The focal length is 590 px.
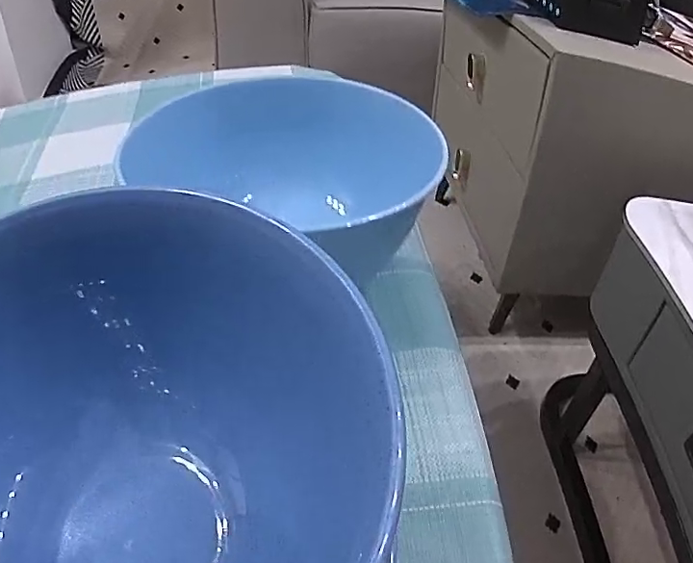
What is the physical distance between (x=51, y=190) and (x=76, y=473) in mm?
316

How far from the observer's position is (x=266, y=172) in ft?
1.20

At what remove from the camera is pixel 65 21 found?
1.64 metres

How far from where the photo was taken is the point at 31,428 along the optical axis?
0.17m

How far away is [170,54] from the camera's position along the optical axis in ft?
6.03

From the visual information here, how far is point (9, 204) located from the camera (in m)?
0.41

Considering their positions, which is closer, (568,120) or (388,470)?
(388,470)

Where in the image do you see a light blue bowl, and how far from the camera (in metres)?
(292, 164), 0.367 metres

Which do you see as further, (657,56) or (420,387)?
(657,56)

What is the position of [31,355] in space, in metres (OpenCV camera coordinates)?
(-0.103, 0.020, 0.173)

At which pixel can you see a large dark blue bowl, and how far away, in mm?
(90,442), 179 mm

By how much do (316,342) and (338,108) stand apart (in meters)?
0.24

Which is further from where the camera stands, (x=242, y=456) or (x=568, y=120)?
(x=568, y=120)

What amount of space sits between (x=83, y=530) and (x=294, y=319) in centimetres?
9.9

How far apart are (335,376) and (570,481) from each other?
70.1cm

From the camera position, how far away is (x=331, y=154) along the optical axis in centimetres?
36.2

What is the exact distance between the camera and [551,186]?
2.315 ft

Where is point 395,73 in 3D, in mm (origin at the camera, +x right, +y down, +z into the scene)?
(111, -446, 1199)

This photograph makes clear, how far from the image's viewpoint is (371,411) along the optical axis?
12.5cm
